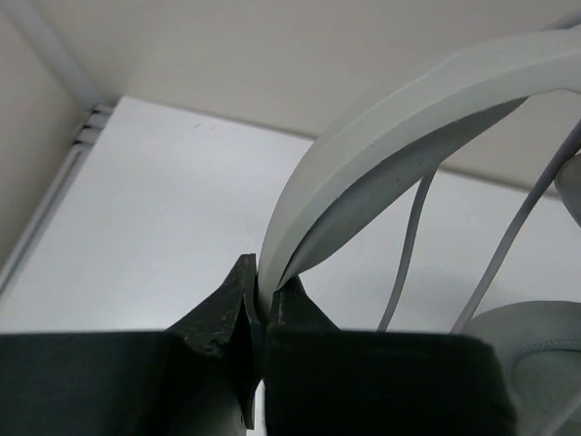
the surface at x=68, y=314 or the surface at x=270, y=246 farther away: The surface at x=68, y=314.
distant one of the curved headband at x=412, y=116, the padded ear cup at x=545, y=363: The padded ear cup.
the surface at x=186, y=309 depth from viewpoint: 46.1 cm.
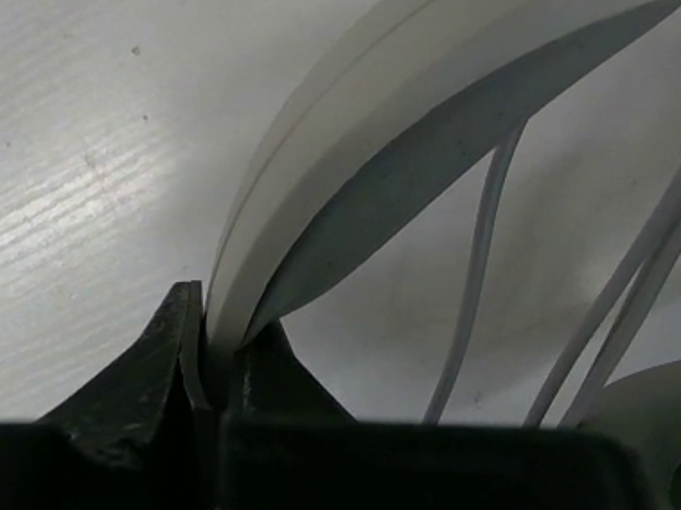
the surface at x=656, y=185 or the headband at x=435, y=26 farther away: The surface at x=656, y=185.
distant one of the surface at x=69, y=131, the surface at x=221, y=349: The surface at x=69, y=131.
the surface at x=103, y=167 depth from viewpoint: 23.6 cm.
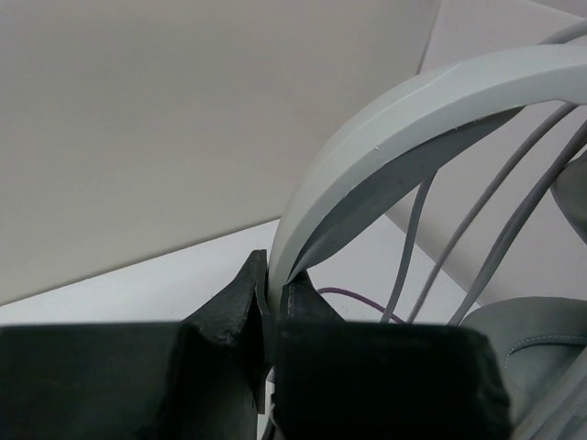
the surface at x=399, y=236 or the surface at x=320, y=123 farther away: The surface at x=399, y=236.
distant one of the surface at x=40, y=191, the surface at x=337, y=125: The surface at x=337, y=125.
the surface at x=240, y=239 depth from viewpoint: 85.0 cm.
